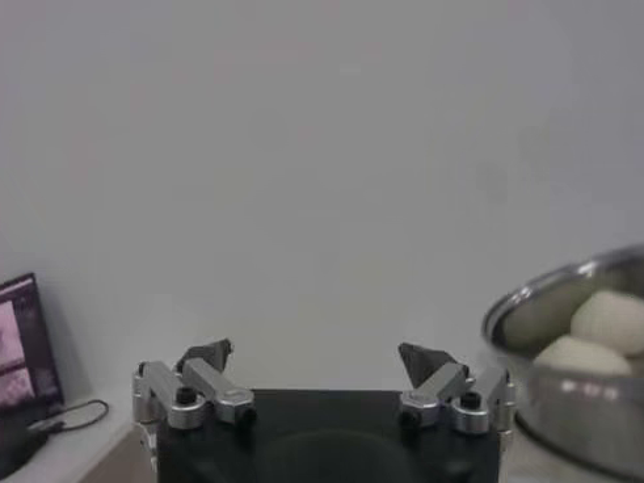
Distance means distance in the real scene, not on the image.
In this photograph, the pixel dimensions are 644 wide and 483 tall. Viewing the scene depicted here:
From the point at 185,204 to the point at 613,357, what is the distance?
659mm

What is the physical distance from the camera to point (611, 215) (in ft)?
2.135

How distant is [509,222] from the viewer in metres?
0.683

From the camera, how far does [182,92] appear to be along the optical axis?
0.764 meters

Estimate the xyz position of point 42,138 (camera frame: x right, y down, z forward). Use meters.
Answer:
(-0.550, -0.202, 0.815)

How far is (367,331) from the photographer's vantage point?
0.732 m

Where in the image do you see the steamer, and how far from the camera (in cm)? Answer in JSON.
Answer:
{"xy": [611, 394], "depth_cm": 25.7}

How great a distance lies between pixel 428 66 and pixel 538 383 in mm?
540

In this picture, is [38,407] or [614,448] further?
[38,407]

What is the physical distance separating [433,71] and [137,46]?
0.530 metres

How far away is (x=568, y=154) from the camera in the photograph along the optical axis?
2.163 feet

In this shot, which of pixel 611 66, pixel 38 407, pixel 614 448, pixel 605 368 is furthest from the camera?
pixel 38 407

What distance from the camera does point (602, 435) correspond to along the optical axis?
269 mm

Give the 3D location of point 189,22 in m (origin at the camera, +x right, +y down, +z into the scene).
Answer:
(-0.237, -0.388, 0.754)

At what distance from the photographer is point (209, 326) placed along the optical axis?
777 mm

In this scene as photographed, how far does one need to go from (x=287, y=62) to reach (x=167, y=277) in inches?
17.29

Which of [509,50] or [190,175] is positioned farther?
[190,175]

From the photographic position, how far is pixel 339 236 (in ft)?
2.400
